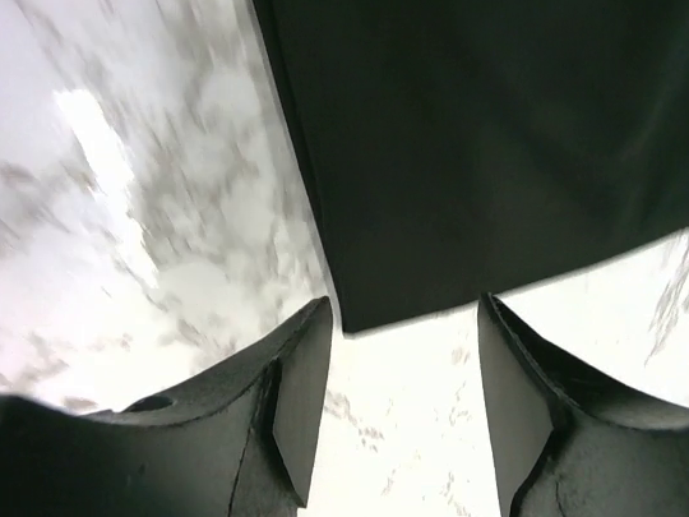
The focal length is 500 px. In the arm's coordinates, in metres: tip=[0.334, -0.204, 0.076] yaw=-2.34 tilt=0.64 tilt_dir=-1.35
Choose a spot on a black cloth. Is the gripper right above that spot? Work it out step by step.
Black cloth: at (516, 109)
Going straight down, the gripper lands at: (347, 241)
Error right in the image ≈ 0.072 m
Error up in the image ≈ 0.050 m
Image right, in the arm's axes = (cos(yaw), sin(yaw)) = (cos(-2.34), sin(-2.34)) = (-0.696, -0.718)
Image up, in the arm's axes = (-sin(yaw), cos(yaw)) = (0.718, -0.696)
Move = error right × image right + error up × image up = 0.072 × (-0.696, -0.718) + 0.050 × (0.718, -0.696) = (-0.014, -0.086) m
Goal = tip + move = (0.334, -0.204) + (-0.014, -0.086) = (0.320, -0.290) m
Distance to move = √((-0.014)² + (-0.086)²) = 0.087 m
Lined up (within 0.02 m)? 0.087 ≥ 0.02, so no
